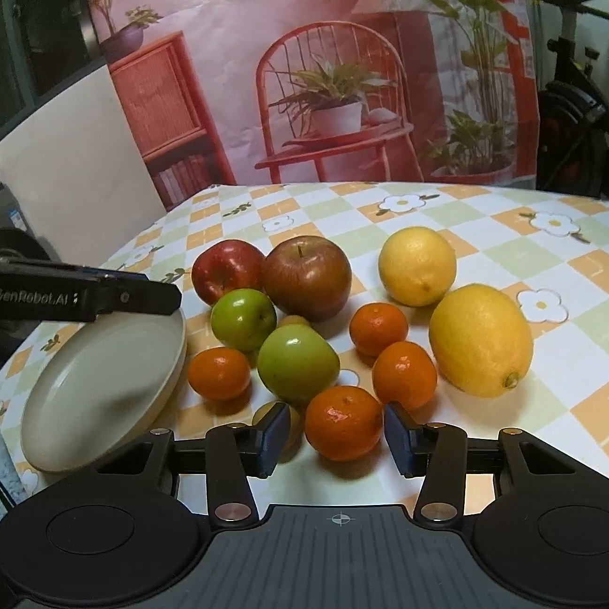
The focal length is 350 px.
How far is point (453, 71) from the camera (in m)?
0.783
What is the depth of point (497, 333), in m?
0.155
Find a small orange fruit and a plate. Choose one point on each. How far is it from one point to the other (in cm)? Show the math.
Small orange fruit: pixel (343, 417), depth ≈ 15.9 cm
Plate: pixel (104, 388), depth ≈ 25.9 cm
Difference across the image ≈ 21.1 cm
Depth difference = 25.9 - 15.9 = 10.0 cm
Distance = √(difference across the image² + depth difference²) = √(21.1² + 10.0²) = 23.3 cm
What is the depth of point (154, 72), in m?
0.598
